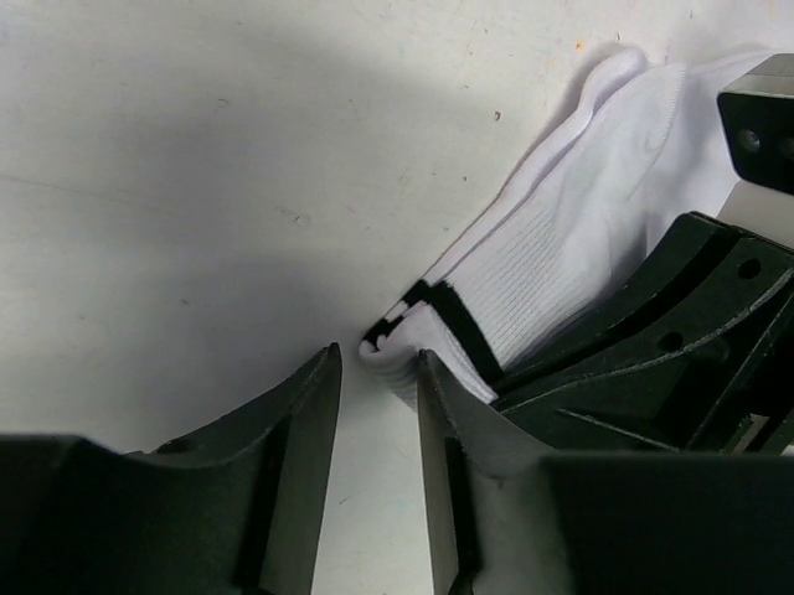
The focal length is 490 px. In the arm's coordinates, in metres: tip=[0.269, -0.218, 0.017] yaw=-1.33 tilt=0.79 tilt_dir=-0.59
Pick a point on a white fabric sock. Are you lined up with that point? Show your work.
White fabric sock: pixel (638, 158)
Going straight down, the gripper lands at: (360, 347)
Error right in the picture ≈ 0.141 m
Error up in the picture ≈ 0.052 m
Picture right, in the arm's axes = (cos(yaw), sin(yaw)) = (cos(-1.33), sin(-1.33)) = (0.238, -0.971)
Picture up, in the arm's axes = (-sin(yaw), cos(yaw)) = (0.971, 0.238)
Move = error right * picture right + error up * picture up = 0.141 * (0.238, -0.971) + 0.052 * (0.971, 0.238) = (0.084, -0.125) m
Target = tip + move = (0.269, -0.218) + (0.084, -0.125) = (0.353, -0.343) m
Distance to move = sqrt(0.084^2 + (-0.125)^2) = 0.151 m
Lined up (within 0.02 m)? 0.151 >= 0.02, so no
